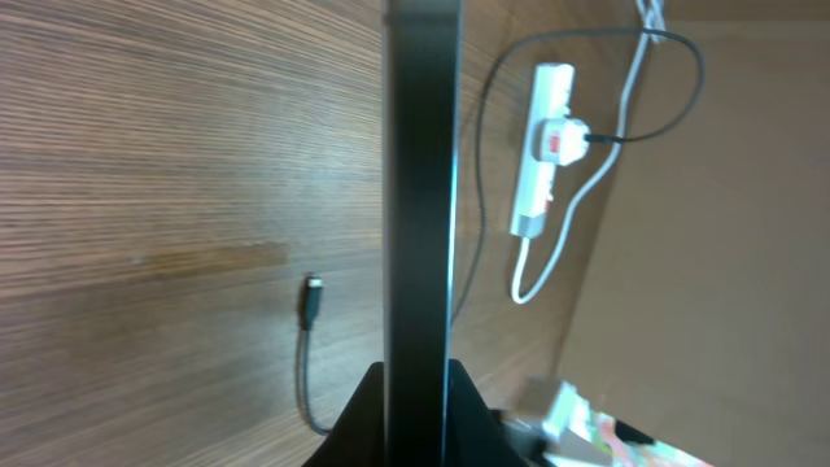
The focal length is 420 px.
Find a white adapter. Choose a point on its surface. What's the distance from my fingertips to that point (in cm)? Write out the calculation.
Where the fingertips would meet: pixel (411, 383), depth ≈ 9.5 cm
White adapter: pixel (554, 147), depth ≈ 45.8 cm
Ahead = object depth − fingertip depth = 45.8 − 9.5 = 36.3 cm
Right of the fingertips ≈ 15.2 cm
Down from the fingertips ≈ -12.9 cm
Total distance = √(ahead² + right² + down²) = √(36.3² + 15.2² + (-12.9)²) = 41.4 cm
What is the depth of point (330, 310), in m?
0.323
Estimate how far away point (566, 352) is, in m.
0.927
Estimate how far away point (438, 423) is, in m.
0.063
